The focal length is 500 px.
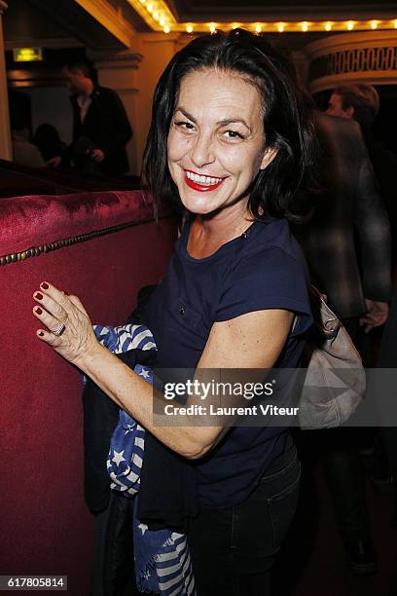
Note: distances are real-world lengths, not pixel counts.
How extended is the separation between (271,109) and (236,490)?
27.7 inches

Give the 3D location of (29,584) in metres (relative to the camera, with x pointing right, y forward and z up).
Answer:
(-0.24, 0.72, -0.41)

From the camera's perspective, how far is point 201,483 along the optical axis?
3.21 ft

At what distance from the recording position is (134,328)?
0.96 m

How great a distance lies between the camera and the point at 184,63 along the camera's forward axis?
2.94 ft

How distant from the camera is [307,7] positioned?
6.53m

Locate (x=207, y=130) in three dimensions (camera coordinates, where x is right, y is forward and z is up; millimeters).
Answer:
(16, 850, 283)

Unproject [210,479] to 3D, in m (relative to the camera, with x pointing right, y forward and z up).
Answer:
(0.02, 0.96, -0.35)

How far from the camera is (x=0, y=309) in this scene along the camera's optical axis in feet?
2.03

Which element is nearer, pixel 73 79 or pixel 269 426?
pixel 269 426

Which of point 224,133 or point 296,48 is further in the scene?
point 296,48

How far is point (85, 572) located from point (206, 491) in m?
0.27

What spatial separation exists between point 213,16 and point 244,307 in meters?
7.06

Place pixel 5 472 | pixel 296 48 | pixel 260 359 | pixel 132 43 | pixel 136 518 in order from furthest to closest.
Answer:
pixel 296 48 > pixel 132 43 > pixel 136 518 > pixel 260 359 > pixel 5 472

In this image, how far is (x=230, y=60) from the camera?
843 millimetres

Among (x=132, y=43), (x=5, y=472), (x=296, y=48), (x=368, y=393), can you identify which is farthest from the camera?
(x=296, y=48)

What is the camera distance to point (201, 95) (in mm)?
843

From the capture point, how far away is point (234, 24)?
6.77m

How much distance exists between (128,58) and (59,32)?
5.47 feet

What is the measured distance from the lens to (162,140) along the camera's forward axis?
3.45ft

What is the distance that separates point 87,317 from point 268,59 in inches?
20.7

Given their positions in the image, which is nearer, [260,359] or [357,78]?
[260,359]

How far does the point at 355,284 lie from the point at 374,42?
20.3 feet
